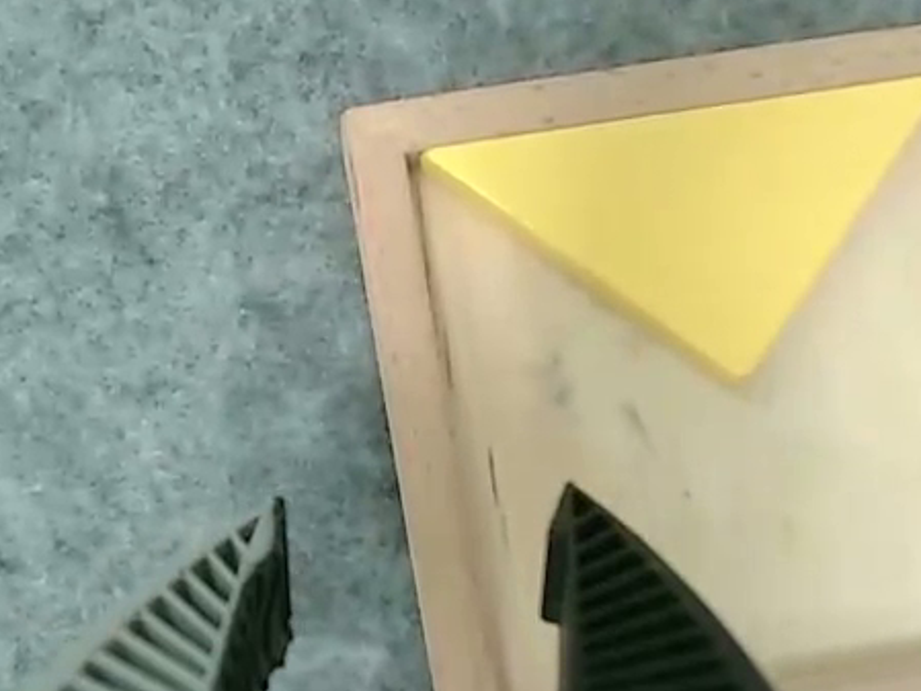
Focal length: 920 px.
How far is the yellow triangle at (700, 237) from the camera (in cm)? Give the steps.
Physical size ~ 4.7 cm
Edge pixels: (682, 112), (720, 371)
Size in the image = sqrt((720 - 682)**2 + (371 - 112)**2) = 262 px
Depth = focal length * physical size / size in the image = 920 * 4.7 / 262 = 16.5 cm
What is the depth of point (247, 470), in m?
0.166
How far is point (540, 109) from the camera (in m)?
0.165
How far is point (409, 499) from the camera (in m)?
0.161
